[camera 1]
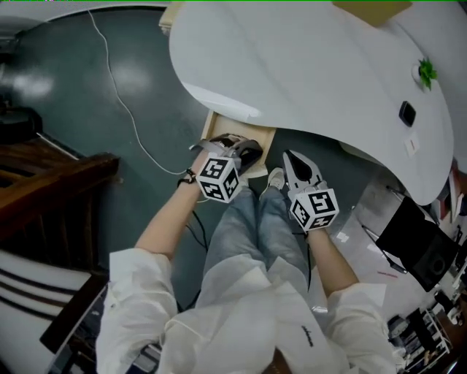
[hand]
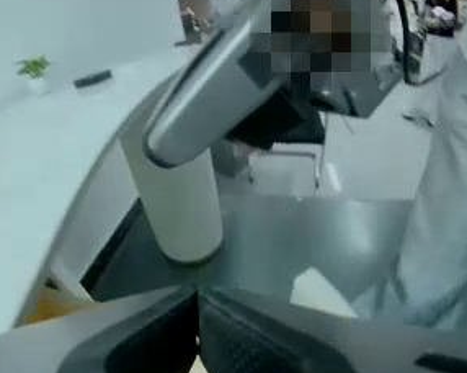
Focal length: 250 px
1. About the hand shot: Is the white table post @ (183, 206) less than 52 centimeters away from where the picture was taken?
no
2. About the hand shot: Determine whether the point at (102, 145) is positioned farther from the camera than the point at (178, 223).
no
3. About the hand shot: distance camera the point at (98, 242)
approx. 96.3 centimeters
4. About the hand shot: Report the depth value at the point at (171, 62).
approx. 48.6 centimeters
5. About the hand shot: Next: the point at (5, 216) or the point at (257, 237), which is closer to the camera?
the point at (5, 216)
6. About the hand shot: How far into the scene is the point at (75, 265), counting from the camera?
approx. 82.4 centimeters
